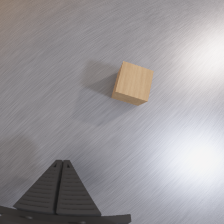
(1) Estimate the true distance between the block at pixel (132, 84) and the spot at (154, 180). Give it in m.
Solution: 0.12 meters
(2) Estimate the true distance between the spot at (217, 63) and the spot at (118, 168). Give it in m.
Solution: 0.22 meters
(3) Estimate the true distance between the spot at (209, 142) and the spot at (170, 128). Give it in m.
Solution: 0.07 meters
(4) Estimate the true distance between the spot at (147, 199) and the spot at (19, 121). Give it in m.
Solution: 0.18 meters
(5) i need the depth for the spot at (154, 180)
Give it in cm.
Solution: 17 centimeters
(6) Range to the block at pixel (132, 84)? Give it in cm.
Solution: 14 centimeters
